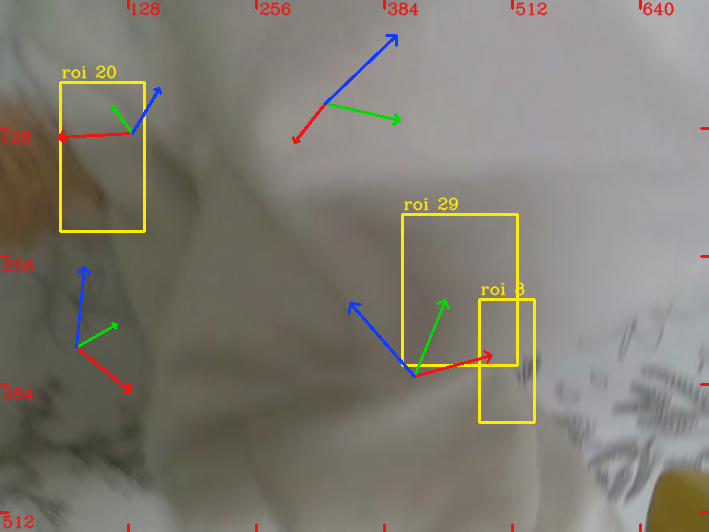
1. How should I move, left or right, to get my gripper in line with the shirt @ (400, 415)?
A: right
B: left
A
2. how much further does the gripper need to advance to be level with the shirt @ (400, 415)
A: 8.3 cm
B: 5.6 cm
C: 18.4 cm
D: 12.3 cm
B
